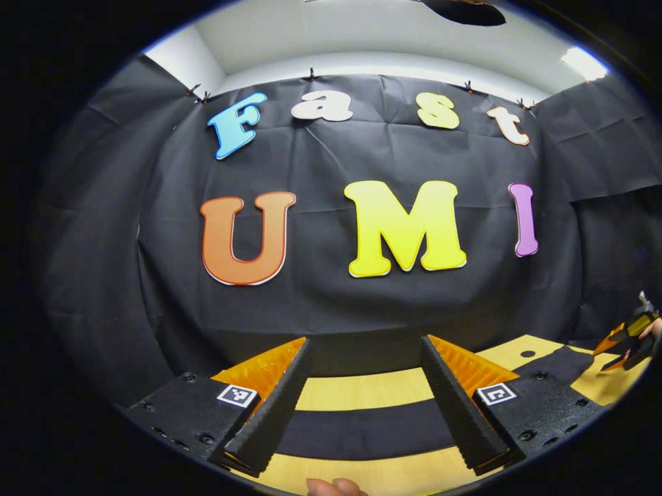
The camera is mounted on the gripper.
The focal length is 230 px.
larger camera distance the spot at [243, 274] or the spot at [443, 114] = the spot at [443, 114]
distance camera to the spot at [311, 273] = 57.1 cm
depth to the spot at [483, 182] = 60.8 cm
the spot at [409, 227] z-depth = 58.8 cm
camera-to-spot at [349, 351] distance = 54.5 cm
